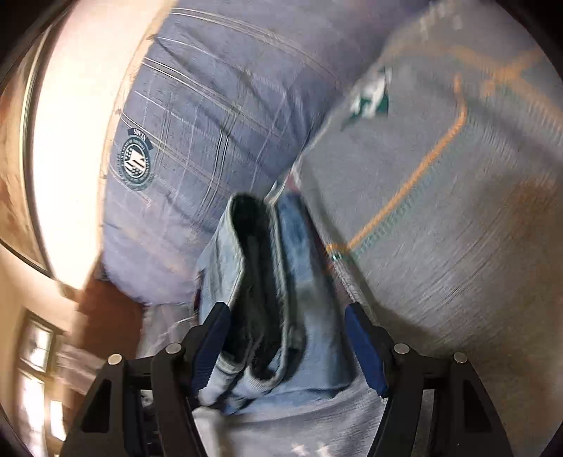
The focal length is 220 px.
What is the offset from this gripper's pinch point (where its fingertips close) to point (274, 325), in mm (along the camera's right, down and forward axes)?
(-8, 15, 6)

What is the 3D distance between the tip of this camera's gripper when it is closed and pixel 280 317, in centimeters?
1.3

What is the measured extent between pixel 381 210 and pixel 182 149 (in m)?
0.404

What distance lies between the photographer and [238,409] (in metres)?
0.160

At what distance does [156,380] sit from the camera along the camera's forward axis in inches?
2.08

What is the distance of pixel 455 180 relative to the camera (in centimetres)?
8.0

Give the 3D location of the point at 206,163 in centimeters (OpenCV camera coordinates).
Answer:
(-15.3, -16.3, 38.1)

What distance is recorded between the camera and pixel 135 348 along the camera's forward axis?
60.2 centimetres

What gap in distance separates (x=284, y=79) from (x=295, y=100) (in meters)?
0.043

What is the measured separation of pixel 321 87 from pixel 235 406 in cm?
44.0

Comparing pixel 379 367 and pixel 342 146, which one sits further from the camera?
pixel 342 146

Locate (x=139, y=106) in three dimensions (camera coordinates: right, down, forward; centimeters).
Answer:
(-32.9, -31.8, 32.5)

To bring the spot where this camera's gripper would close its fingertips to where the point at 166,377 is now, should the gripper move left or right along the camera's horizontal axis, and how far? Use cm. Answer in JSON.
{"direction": "left", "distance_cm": 4.1}

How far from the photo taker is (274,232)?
0.614 ft

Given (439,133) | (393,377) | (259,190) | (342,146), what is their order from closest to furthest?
1. (393,377)
2. (439,133)
3. (342,146)
4. (259,190)

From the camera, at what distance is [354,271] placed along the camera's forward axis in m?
0.127

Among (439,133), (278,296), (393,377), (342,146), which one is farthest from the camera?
(342,146)

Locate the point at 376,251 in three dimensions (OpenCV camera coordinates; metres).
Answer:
(0.053, 0.002, 0.117)

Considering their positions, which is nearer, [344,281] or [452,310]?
[452,310]

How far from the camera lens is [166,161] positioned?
1.275ft

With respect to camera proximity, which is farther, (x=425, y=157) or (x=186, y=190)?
(x=186, y=190)

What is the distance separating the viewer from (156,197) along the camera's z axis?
44.2 cm

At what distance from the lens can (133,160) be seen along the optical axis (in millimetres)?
398

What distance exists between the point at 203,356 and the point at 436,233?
11.8cm

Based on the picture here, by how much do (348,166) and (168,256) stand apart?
1.738 feet

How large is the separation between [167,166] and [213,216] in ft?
0.515

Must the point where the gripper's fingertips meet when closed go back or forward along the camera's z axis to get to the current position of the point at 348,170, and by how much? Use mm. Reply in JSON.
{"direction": "forward", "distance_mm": 35}
